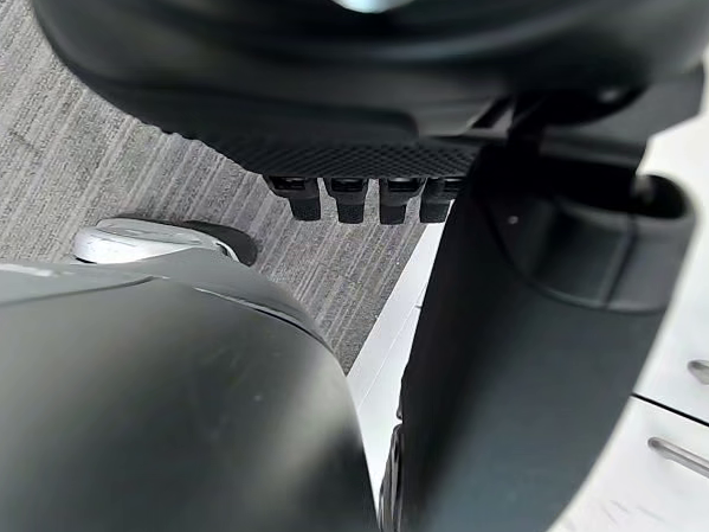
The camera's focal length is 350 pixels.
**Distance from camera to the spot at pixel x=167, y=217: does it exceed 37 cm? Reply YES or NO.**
YES

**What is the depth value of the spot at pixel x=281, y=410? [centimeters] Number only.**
6.2

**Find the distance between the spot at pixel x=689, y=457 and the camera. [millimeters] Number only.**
216

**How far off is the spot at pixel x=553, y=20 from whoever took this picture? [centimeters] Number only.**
3.7

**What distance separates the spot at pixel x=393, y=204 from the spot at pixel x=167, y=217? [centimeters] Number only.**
48.1

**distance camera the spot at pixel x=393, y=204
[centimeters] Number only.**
14.1

